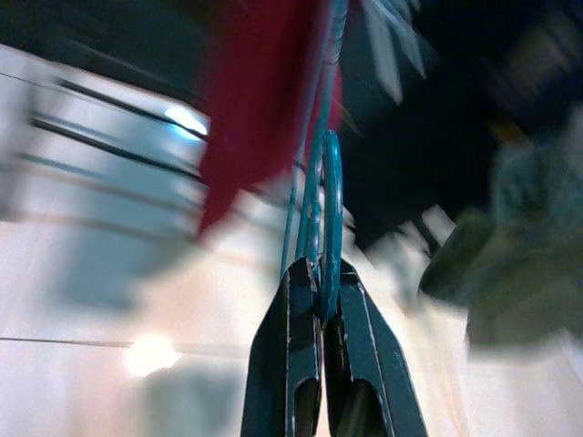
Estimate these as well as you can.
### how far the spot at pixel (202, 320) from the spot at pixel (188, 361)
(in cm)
8.8 centimetres

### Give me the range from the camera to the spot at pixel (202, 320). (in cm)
81.4 centimetres

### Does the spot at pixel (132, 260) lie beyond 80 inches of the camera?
no

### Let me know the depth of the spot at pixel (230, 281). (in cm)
87.0 centimetres

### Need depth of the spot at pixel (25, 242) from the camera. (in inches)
29.2 inches

